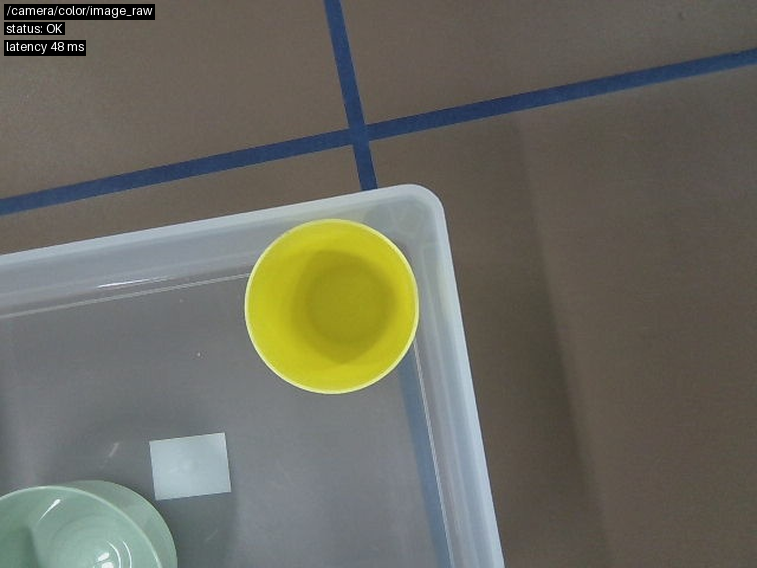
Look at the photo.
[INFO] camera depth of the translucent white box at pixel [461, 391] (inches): 11
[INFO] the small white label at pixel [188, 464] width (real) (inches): 2
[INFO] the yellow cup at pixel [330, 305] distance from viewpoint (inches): 12
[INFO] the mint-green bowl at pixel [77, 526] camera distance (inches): 12
